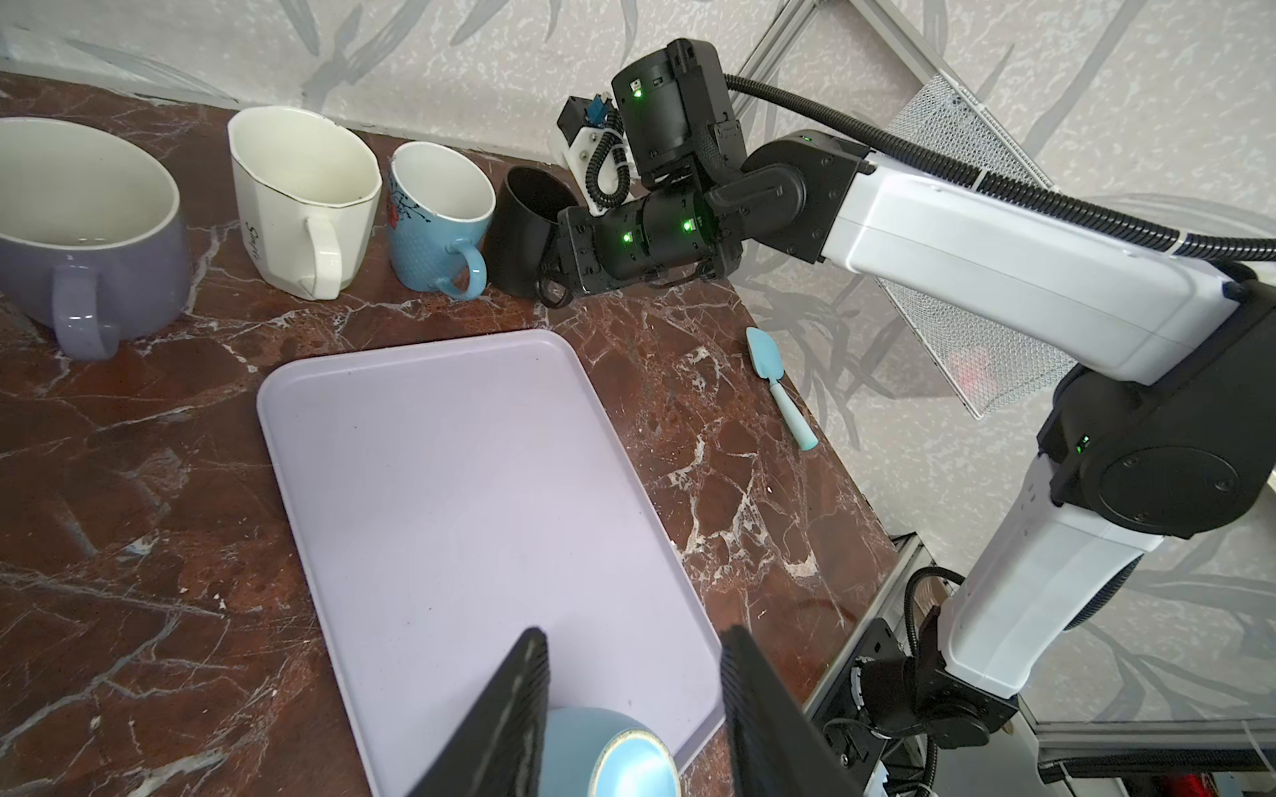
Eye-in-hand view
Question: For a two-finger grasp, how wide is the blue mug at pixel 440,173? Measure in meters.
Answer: 0.078 m, roughly.

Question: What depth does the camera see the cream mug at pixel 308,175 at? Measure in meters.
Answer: Around 0.334 m.

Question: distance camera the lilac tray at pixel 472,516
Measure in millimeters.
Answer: 357 mm.

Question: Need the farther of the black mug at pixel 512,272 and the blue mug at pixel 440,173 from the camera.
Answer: The black mug is more distant.

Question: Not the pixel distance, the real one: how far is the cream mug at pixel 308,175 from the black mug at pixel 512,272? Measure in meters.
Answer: My estimate is 0.180 m.

